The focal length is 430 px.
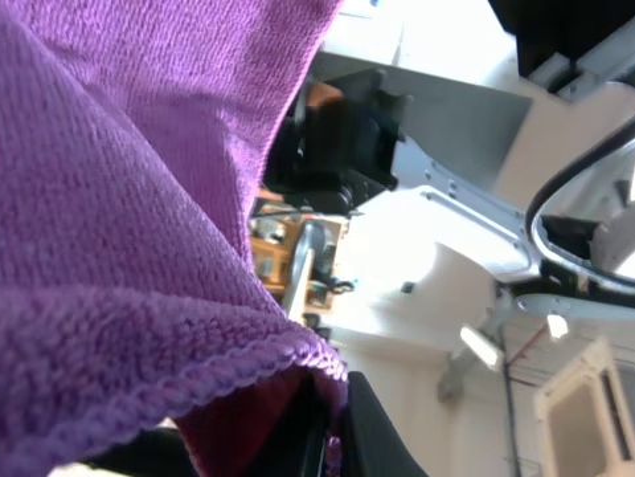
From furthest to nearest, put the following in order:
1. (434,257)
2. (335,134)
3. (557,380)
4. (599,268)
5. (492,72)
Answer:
1. (434,257)
2. (492,72)
3. (557,380)
4. (599,268)
5. (335,134)

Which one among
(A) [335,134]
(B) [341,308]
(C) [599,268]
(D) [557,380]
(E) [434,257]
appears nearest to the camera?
(A) [335,134]

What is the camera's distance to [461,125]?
330.5 cm

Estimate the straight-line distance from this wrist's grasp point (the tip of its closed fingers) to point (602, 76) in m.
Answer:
0.168

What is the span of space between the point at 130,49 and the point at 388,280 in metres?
4.714

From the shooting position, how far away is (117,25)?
149 millimetres

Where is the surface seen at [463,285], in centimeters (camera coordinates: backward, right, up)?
(-457.3, 157.5, -50.5)

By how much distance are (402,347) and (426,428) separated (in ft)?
3.126

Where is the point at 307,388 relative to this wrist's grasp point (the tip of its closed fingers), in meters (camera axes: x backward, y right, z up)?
(0.017, -0.004, 0.007)

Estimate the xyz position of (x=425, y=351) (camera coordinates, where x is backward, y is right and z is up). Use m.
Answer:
(-5.059, 1.283, -1.343)

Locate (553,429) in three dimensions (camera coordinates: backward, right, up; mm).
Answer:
(-2574, 1453, -1176)

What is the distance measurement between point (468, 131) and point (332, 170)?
10.809 ft

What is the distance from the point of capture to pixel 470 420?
157.38 inches

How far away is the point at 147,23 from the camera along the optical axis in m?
0.155

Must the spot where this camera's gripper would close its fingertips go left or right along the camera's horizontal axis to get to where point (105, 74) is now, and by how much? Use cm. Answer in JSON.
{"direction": "left", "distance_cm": 7.5}

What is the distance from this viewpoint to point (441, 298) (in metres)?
4.715

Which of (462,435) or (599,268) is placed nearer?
(599,268)

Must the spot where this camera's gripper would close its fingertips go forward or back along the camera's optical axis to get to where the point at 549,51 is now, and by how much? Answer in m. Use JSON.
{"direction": "forward", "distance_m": 0.075}

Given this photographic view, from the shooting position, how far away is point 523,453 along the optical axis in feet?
10.753

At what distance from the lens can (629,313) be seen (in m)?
0.413

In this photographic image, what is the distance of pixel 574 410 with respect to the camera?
2474mm

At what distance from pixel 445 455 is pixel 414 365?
3.608 ft

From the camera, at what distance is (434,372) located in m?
4.931

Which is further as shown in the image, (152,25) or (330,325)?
(330,325)

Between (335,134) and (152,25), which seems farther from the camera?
(335,134)

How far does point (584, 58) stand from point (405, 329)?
199.43 inches

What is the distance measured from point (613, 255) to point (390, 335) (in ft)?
15.949
